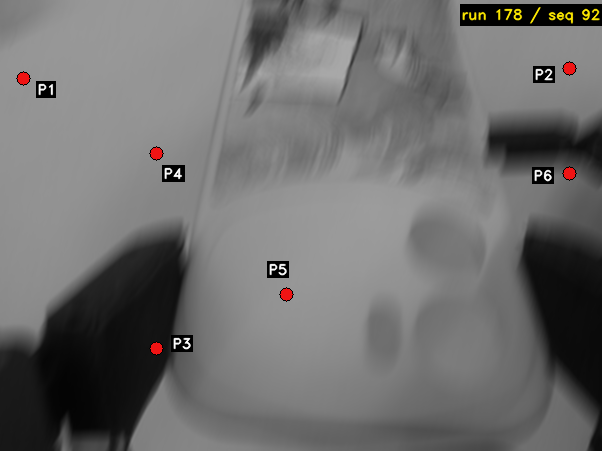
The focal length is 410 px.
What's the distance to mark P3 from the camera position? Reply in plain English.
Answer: The depth is 3.0 inches.
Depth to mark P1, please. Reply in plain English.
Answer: 13.0 inches, roughly.
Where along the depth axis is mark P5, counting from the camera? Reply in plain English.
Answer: The camera is 3.3 inches from mark P5.
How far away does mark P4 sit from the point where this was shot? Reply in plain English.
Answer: 11.6 inches.
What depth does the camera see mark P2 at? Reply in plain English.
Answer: 13.5 inches from the camera.
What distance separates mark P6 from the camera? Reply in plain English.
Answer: That's 11.4 inches.
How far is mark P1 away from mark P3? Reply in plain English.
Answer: Roughly 13.7 inches.
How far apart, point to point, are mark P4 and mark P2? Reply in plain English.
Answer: 13.7 inches or so.
